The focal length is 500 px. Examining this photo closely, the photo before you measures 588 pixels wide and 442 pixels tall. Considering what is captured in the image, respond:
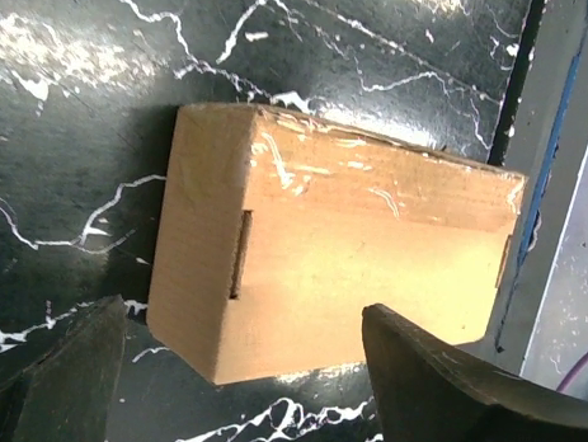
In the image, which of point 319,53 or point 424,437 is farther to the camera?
point 319,53

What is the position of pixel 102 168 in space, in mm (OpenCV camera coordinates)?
(-70, -19, 176)

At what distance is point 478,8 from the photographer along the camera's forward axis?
0.982ft

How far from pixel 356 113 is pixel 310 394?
0.510ft

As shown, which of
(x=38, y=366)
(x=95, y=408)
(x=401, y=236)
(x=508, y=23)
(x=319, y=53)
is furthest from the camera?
(x=508, y=23)

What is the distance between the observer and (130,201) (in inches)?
7.30

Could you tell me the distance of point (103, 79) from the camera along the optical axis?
0.558 feet

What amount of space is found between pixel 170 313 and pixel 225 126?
0.07 m

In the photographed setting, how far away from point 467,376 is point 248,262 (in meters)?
0.09

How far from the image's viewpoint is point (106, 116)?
0.568 feet

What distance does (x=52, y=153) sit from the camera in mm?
164

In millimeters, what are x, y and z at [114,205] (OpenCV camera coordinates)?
(-67, -6, 182)

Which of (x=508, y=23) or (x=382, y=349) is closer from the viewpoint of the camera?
(x=382, y=349)

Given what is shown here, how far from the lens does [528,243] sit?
0.40 metres

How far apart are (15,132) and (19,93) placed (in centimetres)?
1.3

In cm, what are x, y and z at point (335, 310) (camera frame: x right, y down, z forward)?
(1.6, 3.5, 19.2)

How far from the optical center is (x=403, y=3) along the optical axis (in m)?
0.26

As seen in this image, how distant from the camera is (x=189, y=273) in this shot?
17.3 cm

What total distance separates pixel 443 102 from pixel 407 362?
219mm

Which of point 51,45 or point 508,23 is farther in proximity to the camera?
point 508,23

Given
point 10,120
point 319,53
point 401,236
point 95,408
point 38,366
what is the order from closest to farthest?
1. point 38,366
2. point 95,408
3. point 10,120
4. point 401,236
5. point 319,53

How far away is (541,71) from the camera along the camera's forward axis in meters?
0.36
